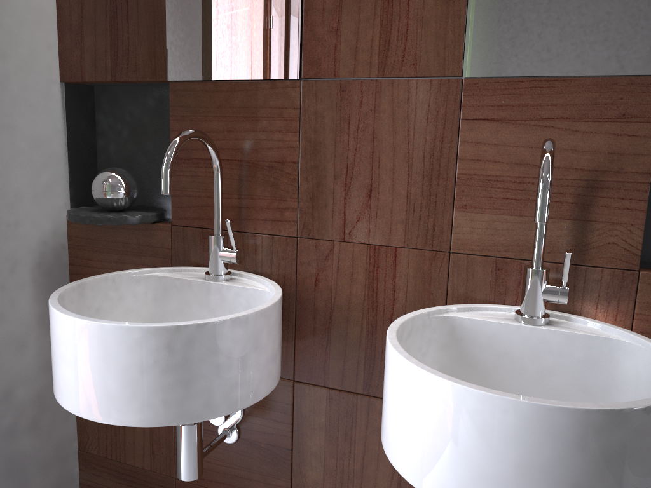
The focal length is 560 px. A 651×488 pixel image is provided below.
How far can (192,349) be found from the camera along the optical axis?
0.88 meters

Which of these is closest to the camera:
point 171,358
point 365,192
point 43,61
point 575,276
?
point 171,358

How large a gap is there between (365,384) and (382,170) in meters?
0.44

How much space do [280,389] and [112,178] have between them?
1.99 ft

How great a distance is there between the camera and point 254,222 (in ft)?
3.96

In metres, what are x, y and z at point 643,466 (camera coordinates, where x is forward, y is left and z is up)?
(0.65, -0.37, -0.26)

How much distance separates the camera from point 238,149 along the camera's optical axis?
1194 mm

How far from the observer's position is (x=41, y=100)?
130 centimetres

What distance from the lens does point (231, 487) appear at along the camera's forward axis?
134 centimetres

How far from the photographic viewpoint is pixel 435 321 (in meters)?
0.99

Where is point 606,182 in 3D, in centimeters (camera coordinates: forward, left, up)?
(95, -47, 10)

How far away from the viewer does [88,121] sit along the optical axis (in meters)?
1.44

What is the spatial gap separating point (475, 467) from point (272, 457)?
2.32ft

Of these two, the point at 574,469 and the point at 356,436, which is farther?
the point at 356,436

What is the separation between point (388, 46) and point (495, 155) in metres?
0.28

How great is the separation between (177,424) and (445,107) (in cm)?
71

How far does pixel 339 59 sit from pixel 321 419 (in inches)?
29.4

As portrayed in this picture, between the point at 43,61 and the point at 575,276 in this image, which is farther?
the point at 43,61

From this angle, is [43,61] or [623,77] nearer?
[623,77]

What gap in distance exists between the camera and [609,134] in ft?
3.06

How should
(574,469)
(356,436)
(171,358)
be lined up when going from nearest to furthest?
(574,469) < (171,358) < (356,436)

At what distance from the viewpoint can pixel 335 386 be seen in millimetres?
1193

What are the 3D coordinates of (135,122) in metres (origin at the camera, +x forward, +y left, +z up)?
(1.42, 0.48, 0.31)
